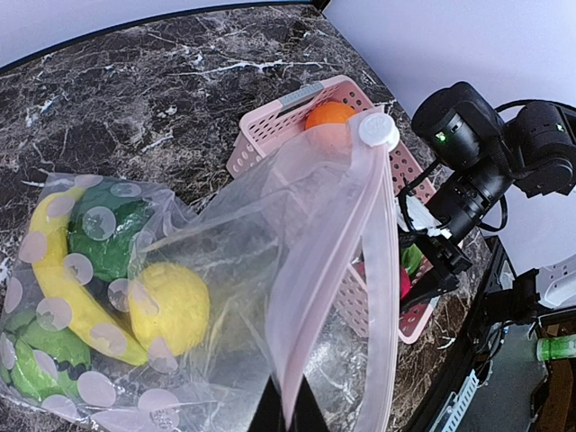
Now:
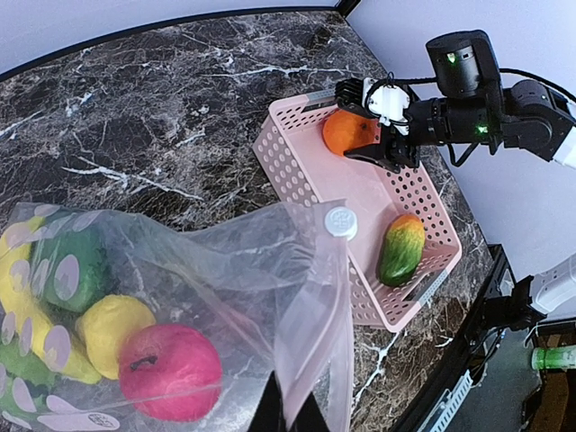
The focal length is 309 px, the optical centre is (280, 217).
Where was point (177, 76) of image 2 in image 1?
[142, 76]
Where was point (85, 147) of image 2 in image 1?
[46, 157]
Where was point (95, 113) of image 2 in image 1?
[56, 121]
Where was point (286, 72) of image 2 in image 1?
[260, 67]
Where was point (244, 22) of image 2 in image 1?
[213, 19]
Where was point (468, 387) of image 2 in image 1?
[474, 387]
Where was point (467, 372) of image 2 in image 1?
[472, 371]
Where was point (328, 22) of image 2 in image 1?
[303, 16]
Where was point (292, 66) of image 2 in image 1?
[267, 60]
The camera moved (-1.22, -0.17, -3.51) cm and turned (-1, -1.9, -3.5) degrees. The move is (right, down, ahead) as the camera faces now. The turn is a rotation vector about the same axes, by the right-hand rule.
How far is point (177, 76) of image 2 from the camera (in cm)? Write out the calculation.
Match in image 1: (142, 76)
Lens distortion: too large to triangulate
Depth: about 38.0 cm
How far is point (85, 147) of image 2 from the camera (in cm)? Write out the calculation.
Match in image 1: (46, 157)
Lens distortion: too large to triangulate
Depth: about 30.2 cm
